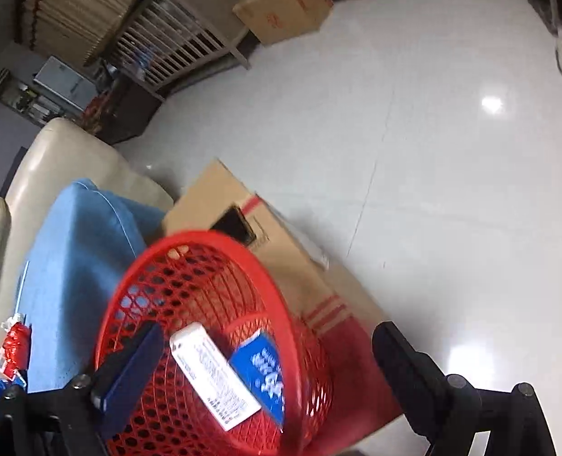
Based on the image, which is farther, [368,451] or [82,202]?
[368,451]

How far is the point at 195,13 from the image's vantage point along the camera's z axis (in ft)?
3.98

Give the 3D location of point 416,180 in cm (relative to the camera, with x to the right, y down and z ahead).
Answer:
(38.1, -13.4, 71.4)

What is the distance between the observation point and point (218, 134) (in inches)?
55.50

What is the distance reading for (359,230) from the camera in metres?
0.75

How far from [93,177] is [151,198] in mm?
284

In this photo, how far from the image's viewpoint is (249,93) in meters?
1.43

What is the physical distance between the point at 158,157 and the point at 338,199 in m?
1.43

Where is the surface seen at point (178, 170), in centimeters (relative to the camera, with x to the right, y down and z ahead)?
(-58.1, -33.4, 150.2)

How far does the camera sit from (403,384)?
7.7cm

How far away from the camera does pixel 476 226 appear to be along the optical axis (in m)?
0.57

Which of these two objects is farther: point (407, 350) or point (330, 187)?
point (330, 187)

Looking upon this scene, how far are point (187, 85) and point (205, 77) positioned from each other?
0.888 ft

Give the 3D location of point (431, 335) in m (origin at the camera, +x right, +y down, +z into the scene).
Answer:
(0.345, 0.236, 0.535)

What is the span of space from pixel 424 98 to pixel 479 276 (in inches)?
24.47

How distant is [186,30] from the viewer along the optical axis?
136.1cm

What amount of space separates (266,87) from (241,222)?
1239 millimetres

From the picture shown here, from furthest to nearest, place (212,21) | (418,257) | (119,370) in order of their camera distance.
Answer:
1. (212,21)
2. (418,257)
3. (119,370)

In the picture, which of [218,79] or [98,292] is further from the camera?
[218,79]

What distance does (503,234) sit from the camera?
0.52 meters

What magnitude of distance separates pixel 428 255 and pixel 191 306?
57.4 cm

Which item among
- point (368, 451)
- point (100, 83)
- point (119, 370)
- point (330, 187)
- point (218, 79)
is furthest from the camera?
point (100, 83)

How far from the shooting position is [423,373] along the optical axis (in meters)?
0.07
